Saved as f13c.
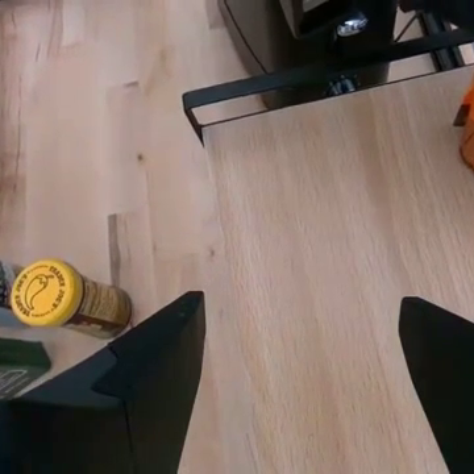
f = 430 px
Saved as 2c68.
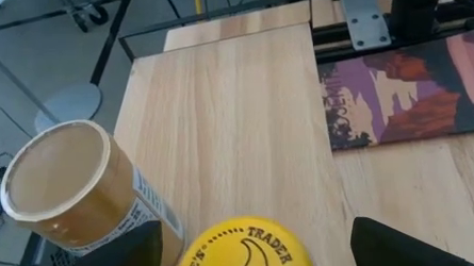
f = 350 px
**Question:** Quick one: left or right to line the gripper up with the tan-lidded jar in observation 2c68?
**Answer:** left

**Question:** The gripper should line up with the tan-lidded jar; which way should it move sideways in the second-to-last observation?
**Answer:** left

